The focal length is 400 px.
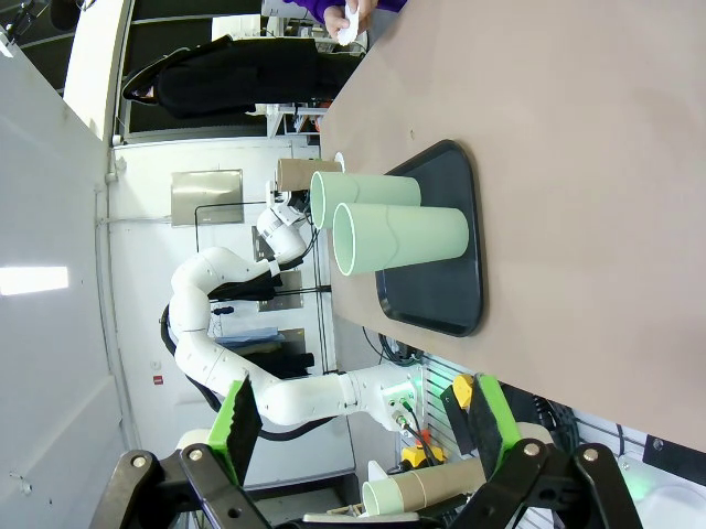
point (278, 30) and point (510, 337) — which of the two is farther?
point (278, 30)

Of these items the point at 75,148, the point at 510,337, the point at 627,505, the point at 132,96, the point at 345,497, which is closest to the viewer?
the point at 627,505

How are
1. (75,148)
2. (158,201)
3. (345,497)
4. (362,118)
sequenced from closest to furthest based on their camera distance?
(362,118)
(75,148)
(158,201)
(345,497)

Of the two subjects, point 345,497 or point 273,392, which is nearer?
point 273,392

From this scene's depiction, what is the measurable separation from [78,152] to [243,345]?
2.503 meters

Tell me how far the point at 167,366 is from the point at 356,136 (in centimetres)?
393.0

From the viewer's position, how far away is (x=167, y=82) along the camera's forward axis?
78.86 inches

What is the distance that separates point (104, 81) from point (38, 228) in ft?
6.608

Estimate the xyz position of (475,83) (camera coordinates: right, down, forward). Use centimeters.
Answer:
(14.2, -23.4, 43.7)

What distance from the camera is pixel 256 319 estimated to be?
4.152m

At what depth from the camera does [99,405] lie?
3.177m

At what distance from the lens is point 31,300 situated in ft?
6.975

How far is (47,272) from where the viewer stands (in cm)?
240.1

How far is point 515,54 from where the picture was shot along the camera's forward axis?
36.2 cm

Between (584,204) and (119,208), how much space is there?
4.489m

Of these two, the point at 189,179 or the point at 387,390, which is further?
the point at 189,179

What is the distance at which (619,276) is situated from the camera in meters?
0.286

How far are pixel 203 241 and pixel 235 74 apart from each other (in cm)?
236.8

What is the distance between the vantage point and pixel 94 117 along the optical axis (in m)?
3.250

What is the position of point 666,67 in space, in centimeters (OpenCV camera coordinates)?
(22.9, -15.5, 20.5)

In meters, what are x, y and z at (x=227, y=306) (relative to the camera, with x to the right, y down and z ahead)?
(-1.378, 0.334, 4.043)

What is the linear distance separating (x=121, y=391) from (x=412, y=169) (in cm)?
430.2

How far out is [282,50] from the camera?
6.700 ft
